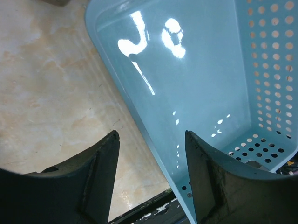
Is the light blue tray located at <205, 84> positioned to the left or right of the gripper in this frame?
Hmm, right.

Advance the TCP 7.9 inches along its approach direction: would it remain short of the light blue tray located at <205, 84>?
No.

